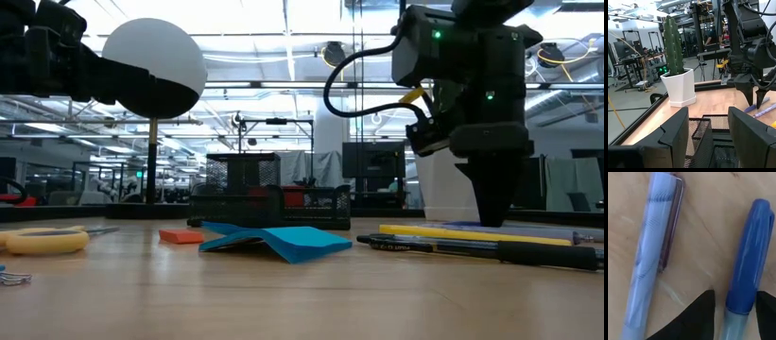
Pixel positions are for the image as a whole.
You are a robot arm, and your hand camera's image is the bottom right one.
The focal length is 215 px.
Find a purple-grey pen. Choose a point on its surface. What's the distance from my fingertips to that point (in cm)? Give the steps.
Where the fingertips would meet: at (734, 298), depth ≈ 10.9 cm
Purple-grey pen: at (651, 255), depth ≈ 9.7 cm
Forward = object depth − fingertip depth = 9.7 − 10.9 = -1.2 cm
Right of the fingertips ≈ -3.8 cm
Down from the fingertips ≈ -2.1 cm
Distance = √(forward² + right² + down²) = √((-1.2)² + (-3.8)² + (-2.1)²) = 4.5 cm
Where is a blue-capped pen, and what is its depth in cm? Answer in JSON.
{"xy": [749, 268], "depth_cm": 9.5}
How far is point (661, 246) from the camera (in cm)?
9.8
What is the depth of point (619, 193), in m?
0.094
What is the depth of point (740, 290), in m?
0.098
